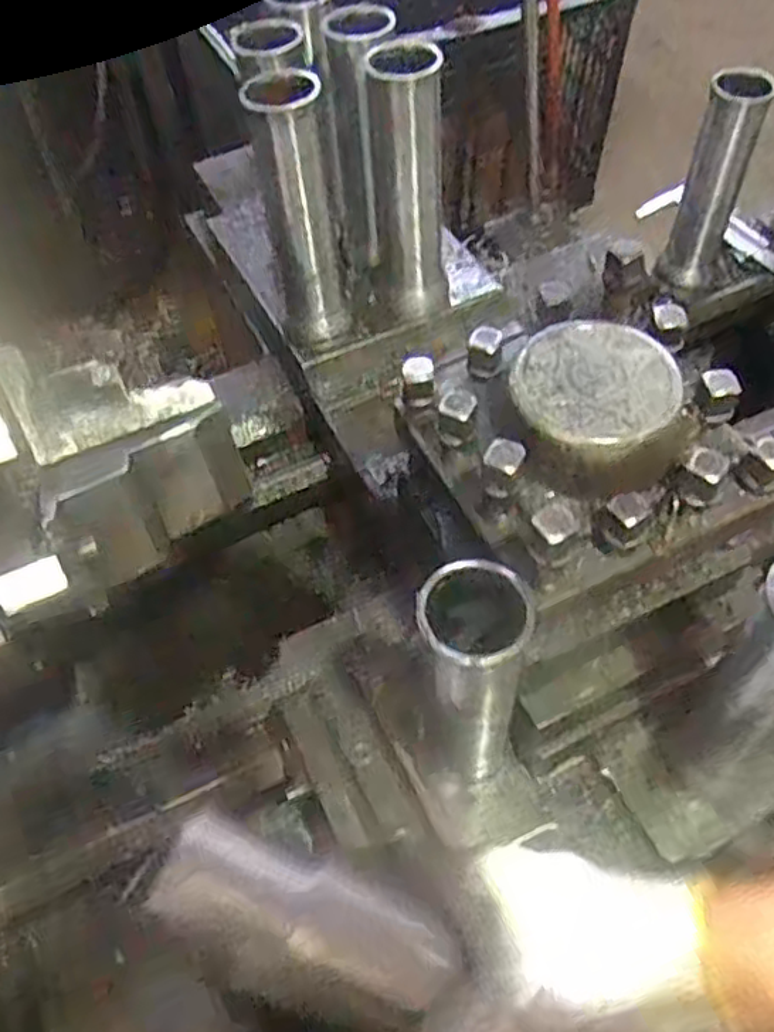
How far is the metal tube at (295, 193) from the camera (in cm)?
58.7
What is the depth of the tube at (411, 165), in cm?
60.2
